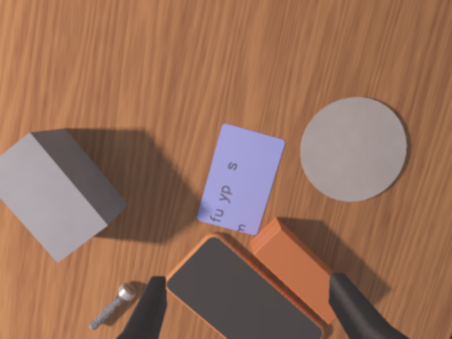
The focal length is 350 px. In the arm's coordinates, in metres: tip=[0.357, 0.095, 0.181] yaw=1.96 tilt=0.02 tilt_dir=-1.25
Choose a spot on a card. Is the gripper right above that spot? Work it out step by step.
Card: at (240, 179)
Spot straight below the gripper: (234, 183)
Gap right in the image ~ 0.006 m
Gap up in the image ~ 0.003 m
Image right, in the arm's axes = (cos(yaw), sin(yaw)) = (cos(1.96), sin(1.96)) = (-0.379, 0.925)
Image up, in the arm's axes = (-sin(yaw), cos(yaw)) = (-0.925, -0.379)
Move = gap right * image right + gap up * image up = 0.006 * (-0.379, 0.925) + 0.003 * (-0.925, -0.379) = (-0.005, 0.004) m
New position = tip + move = (0.357, 0.095) + (-0.005, 0.004) = (0.352, 0.099) m
Length of the move = sqrt((-0.005)**2 + 0.004**2) = 0.006 m
Lined up (within 0.02 m)? 0.006 < 0.02, so yes
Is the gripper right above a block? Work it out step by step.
Block: at (295, 266)
Spot straight below the gripper: (234, 183)
Gap right in the image ~ 0.048 m
Gap up in the image ~ -0.063 m
Image right, in the arm's axes = (cos(yaw), sin(yaw)) = (cos(1.96), sin(1.96)) = (-0.379, 0.925)
Image up, in the arm's axes = (-sin(yaw), cos(yaw)) = (-0.925, -0.379)
Move = gap right * image right + gap up * image up = 0.048 * (-0.379, 0.925) + (-0.063) * (-0.925, -0.379) = (0.040, 0.068) m
New position = tip + move = (0.357, 0.095) + (0.040, 0.068) = (0.397, 0.163) m
Length of the move = sqrt(0.040**2 + 0.068**2) = 0.079 m
Lined up (within 0.02 m)? 0.079 >= 0.02, so no
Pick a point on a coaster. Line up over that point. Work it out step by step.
Coaster: at (353, 149)
Spot straight below the gripper: (234, 183)
Gap right in the image ~ 0.099 m
Gap up in the image ~ 0.028 m
Image right, in the arm's axes = (cos(yaw), sin(yaw)) = (cos(1.96), sin(1.96)) = (-0.379, 0.925)
Image up, in the arm's axes = (-sin(yaw), cos(yaw)) = (-0.925, -0.379)
Move = gap right * image right + gap up * image up = 0.099 * (-0.379, 0.925) + 0.028 * (-0.925, -0.379) = (-0.063, 0.081) m
New position = tip + move = (0.357, 0.095) + (-0.063, 0.081) = (0.294, 0.176) m
Length of the move = sqrt((-0.063)**2 + 0.081**2) = 0.103 m
Lined up already (within 0.02 m)? 0.103 >= 0.02, so no
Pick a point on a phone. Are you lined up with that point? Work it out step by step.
Phone: at (237, 295)
Spot straight below the gripper: (234, 183)
Gap right in the image ~ 0.003 m
Gap up in the image ~ -0.098 m
Image right, in the arm's axes = (cos(yaw), sin(yaw)) = (cos(1.96), sin(1.96)) = (-0.379, 0.925)
Image up, in the arm's axes = (-sin(yaw), cos(yaw)) = (-0.925, -0.379)
Move = gap right * image right + gap up * image up = 0.003 * (-0.379, 0.925) + (-0.098) * (-0.925, -0.379) = (0.090, 0.040) m
New position = tip + move = (0.357, 0.095) + (0.090, 0.040) = (0.447, 0.135) m
Length of the move = sqrt(0.090**2 + 0.040**2) = 0.098 m
Lined up (within 0.02 m)? 0.098 >= 0.02, so no
